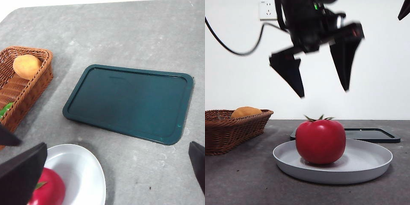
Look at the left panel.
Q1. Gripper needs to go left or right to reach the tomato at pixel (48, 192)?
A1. left

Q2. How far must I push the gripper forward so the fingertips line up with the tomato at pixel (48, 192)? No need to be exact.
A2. 13 cm from the fingertips.

